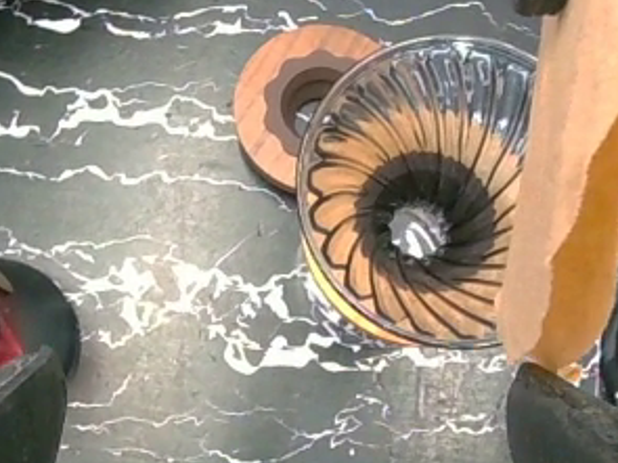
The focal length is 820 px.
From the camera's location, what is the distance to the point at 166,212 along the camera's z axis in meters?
0.477

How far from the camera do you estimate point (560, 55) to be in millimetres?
129

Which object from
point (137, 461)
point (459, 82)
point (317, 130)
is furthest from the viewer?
point (137, 461)

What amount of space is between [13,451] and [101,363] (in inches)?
13.58

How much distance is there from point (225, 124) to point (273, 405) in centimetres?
16.6

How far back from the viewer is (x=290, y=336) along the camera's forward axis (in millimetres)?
468

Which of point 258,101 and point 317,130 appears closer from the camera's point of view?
point 317,130

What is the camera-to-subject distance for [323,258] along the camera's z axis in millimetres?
287

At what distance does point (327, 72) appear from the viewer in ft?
1.563

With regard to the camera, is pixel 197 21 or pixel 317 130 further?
pixel 197 21

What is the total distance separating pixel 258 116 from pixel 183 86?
5.8 cm

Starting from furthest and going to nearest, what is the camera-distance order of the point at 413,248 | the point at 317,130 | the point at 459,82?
the point at 413,248 → the point at 459,82 → the point at 317,130

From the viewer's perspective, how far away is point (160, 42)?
498 mm

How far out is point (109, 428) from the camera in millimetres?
451

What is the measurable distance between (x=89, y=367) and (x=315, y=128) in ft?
0.792

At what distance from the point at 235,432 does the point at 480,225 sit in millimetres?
198

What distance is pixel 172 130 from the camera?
1.600 feet

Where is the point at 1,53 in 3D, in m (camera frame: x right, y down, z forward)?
(-0.183, -0.106, 0.490)

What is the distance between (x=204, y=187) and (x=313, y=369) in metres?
0.123

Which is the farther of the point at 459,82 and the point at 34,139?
the point at 34,139

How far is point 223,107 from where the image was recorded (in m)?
0.492

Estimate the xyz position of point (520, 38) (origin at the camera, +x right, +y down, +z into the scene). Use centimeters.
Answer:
(13.0, -11.8, 51.4)

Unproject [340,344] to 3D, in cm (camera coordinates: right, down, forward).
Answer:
(1.8, 6.5, 46.9)
